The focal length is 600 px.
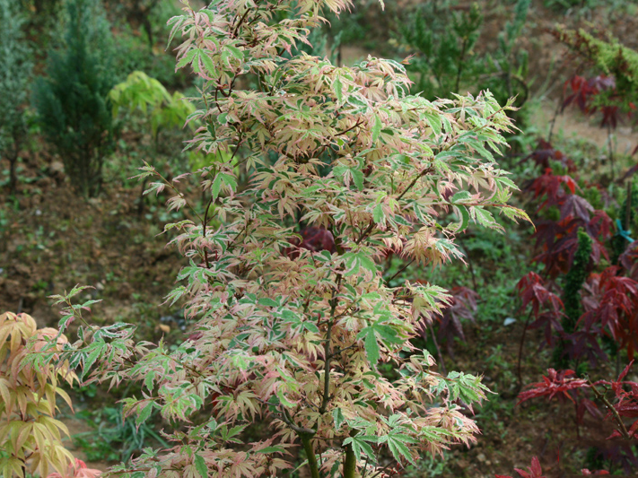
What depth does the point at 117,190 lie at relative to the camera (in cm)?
528

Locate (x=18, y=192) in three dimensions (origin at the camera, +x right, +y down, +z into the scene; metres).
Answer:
(-2.63, -0.41, 5.17)

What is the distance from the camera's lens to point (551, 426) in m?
3.38

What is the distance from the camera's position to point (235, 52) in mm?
1843

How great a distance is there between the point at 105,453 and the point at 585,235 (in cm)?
291

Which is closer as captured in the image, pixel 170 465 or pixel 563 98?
pixel 170 465

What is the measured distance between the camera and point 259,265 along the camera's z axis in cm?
203

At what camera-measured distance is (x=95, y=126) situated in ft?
16.1

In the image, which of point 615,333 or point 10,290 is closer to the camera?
point 615,333

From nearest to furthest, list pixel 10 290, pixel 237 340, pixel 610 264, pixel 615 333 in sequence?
pixel 237 340
pixel 615 333
pixel 610 264
pixel 10 290

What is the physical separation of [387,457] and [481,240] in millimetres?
2060

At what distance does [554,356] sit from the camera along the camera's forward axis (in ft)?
10.4

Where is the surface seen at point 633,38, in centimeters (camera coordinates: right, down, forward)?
(354, -227, 678)

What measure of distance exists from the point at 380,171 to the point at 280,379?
0.72m

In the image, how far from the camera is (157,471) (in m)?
1.92

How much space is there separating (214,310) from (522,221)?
3623mm

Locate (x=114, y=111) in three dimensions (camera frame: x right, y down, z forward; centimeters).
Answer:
(-167, -104, 484)

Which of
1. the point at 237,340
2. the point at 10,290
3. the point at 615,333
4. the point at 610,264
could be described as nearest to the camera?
the point at 237,340

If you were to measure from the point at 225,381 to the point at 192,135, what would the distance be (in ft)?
12.5

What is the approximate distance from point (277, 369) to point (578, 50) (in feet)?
11.4

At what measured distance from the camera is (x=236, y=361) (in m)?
1.62

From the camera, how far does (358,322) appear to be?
1.77 metres
